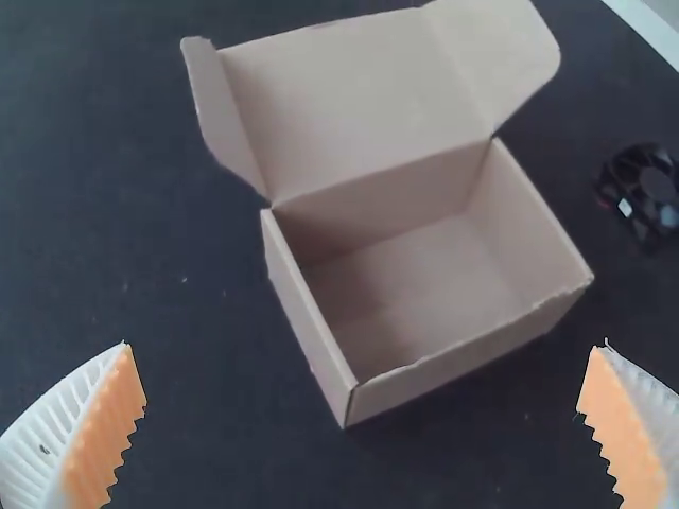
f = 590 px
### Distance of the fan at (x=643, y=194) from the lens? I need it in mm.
482 mm

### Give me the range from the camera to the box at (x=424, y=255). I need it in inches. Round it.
18 in

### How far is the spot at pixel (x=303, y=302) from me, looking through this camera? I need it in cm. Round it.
32 cm

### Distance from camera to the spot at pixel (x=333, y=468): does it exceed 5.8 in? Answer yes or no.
Yes

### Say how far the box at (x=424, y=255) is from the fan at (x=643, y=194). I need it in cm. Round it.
22 cm

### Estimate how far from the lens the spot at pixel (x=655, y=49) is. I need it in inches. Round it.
26 in

